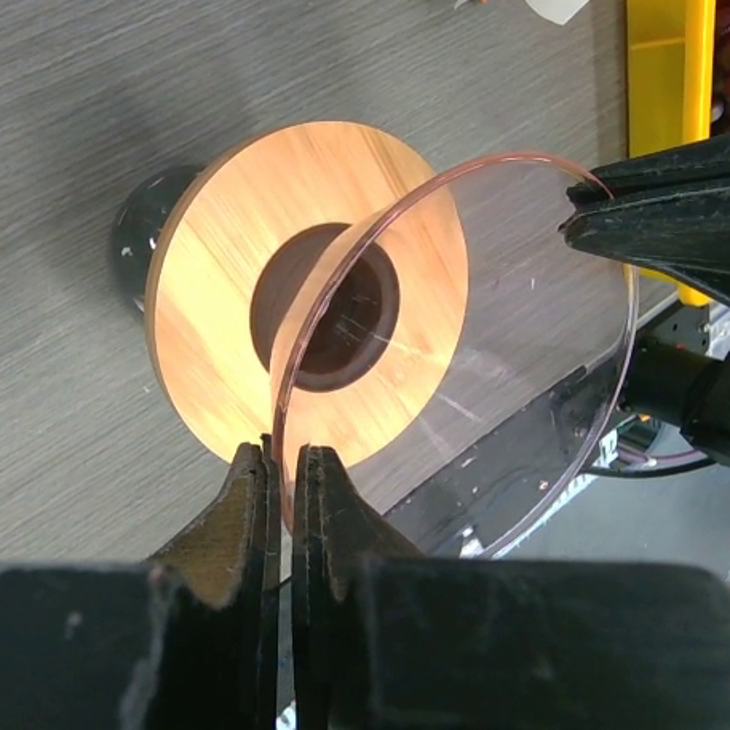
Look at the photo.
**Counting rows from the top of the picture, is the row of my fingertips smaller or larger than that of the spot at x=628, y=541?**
smaller

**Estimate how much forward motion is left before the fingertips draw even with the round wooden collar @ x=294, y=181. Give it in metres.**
0.084

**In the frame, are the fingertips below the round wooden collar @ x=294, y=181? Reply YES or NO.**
YES

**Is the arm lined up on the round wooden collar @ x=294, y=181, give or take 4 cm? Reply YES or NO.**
YES

